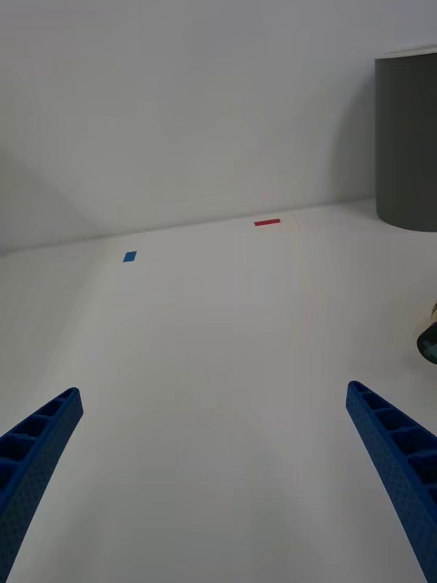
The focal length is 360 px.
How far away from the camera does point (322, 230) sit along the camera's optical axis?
578 millimetres

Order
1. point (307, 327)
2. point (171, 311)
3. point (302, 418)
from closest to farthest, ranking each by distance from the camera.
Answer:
point (302, 418)
point (307, 327)
point (171, 311)

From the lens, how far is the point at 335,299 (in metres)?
0.417

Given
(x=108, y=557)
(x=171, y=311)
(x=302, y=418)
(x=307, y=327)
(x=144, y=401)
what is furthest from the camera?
(x=171, y=311)

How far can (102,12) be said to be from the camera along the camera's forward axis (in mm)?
491

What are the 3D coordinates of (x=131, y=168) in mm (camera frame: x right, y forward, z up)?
(-148, 614, 214)

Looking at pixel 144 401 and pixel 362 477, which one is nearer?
pixel 362 477

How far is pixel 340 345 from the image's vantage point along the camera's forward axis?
0.349 m

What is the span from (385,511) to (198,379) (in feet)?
0.588

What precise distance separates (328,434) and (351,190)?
1.678 ft

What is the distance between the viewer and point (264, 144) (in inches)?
23.67

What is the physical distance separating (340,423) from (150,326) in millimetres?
237

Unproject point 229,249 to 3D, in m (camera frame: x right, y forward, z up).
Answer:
(0.020, 0.569, 0.070)

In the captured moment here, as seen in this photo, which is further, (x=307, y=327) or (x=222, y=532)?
(x=307, y=327)

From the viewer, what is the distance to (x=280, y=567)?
20.3 cm

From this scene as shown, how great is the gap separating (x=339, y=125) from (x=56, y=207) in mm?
512

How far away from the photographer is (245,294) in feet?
1.486

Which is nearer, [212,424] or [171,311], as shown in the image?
[212,424]

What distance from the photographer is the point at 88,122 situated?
1.870ft

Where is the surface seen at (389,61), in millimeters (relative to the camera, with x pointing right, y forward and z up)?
(215, 444, 290)

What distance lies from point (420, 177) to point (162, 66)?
405mm

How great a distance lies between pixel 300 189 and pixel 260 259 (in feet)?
0.665

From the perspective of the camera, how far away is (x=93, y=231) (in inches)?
26.61
